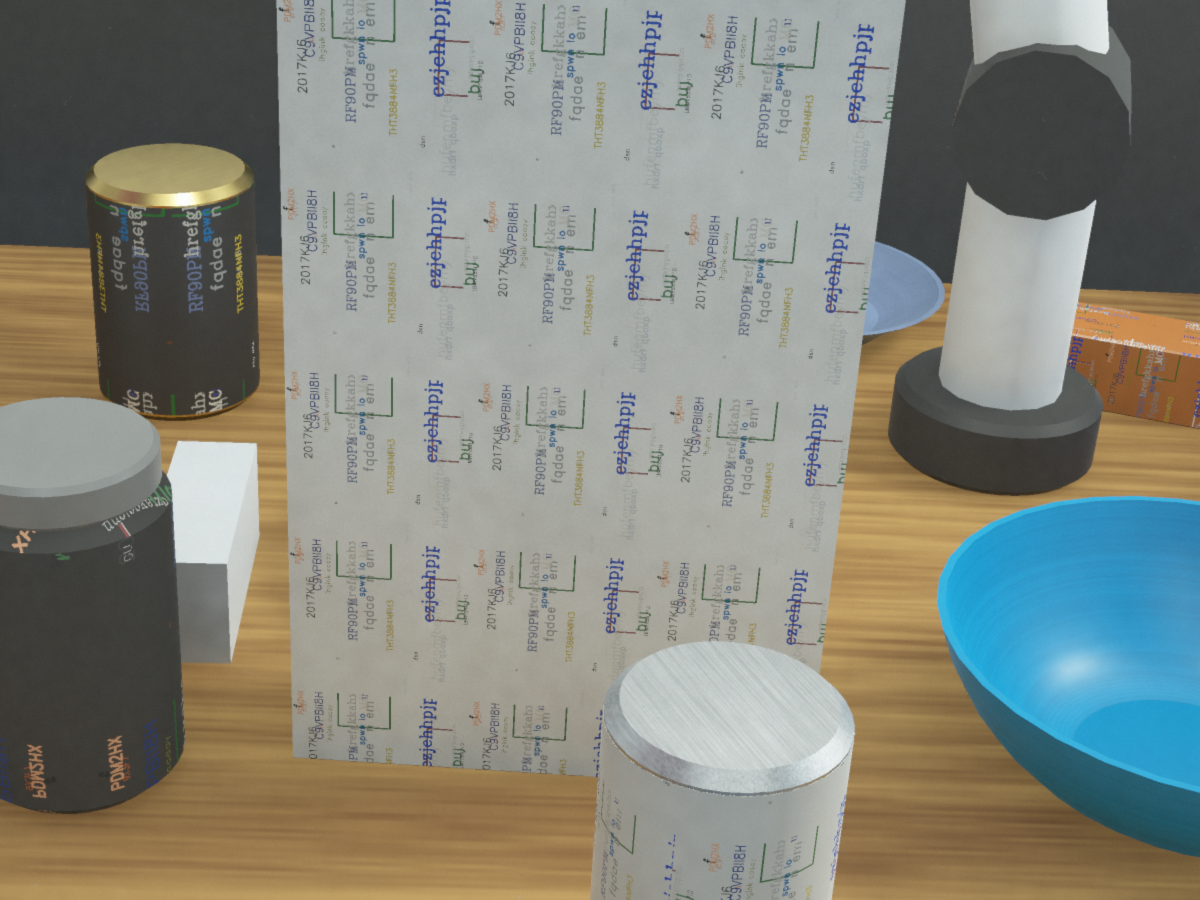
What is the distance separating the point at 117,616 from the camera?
61.7 centimetres

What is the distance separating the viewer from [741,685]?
20.56 inches

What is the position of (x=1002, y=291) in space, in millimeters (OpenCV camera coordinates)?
(175, -69, 856)

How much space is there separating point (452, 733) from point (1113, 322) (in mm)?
450

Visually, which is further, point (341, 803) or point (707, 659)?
point (341, 803)

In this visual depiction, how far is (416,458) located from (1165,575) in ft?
1.015

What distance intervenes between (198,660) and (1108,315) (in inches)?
19.31

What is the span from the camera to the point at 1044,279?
33.52 inches

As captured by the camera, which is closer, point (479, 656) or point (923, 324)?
point (479, 656)

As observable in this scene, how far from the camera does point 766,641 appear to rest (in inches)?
25.76

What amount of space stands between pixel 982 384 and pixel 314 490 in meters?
0.361

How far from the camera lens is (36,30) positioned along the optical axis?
112.6cm

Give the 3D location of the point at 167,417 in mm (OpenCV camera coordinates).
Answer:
(-197, -15, 896)

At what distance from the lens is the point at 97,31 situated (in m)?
1.127

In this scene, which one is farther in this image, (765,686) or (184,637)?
(184,637)

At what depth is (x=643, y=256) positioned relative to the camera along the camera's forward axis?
592 mm

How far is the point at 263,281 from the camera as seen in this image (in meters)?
1.050

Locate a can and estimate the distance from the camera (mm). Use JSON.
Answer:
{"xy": [174, 280], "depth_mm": 866}
